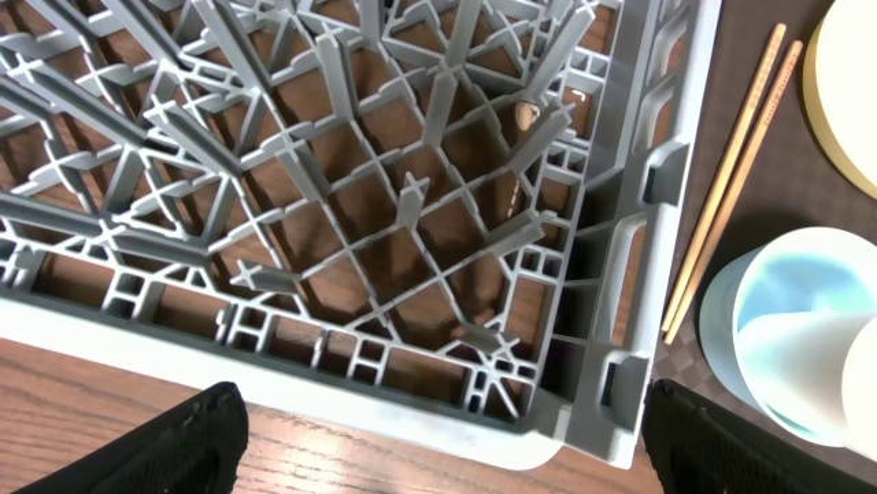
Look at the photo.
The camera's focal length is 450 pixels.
you're the gripper. is the grey rack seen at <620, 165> less than 46 centimetres from your fingertips? -> Yes.
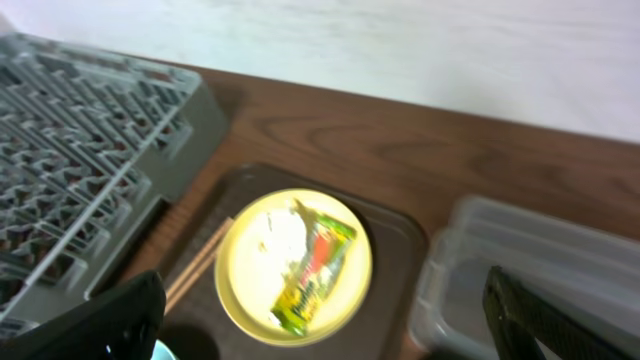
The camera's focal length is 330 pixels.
you're the gripper. is the plate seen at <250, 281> less than 10 centimetres from your fingertips? -> No.
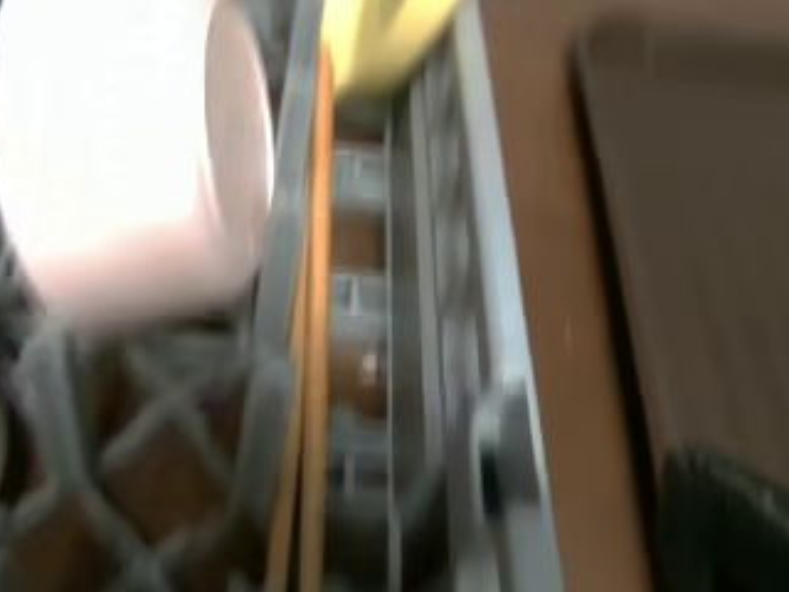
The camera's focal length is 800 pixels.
you're the gripper. is the white bowl seen at <126, 80> less than 16 centimetres from your fingertips? -> Yes.
